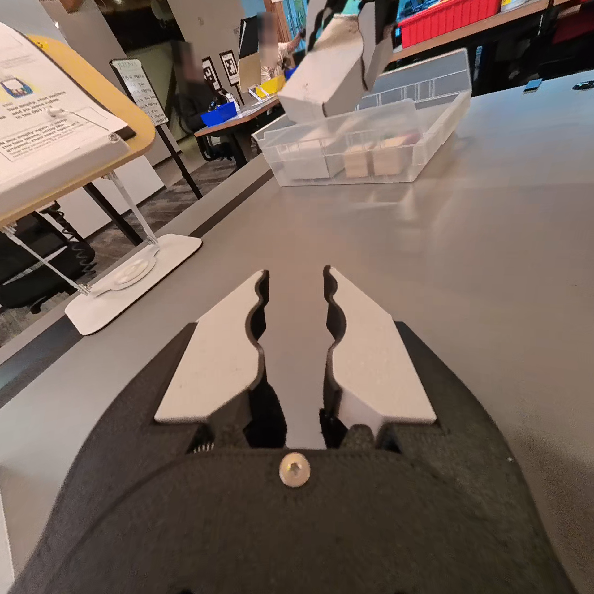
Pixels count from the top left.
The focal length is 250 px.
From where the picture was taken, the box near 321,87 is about 0.375 metres away.
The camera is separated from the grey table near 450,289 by 0.212 metres.
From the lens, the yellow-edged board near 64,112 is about 0.340 metres away.
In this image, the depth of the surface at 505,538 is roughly 0.044 metres.
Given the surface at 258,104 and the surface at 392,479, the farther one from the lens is the surface at 258,104.
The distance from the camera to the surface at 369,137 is 0.338 metres.
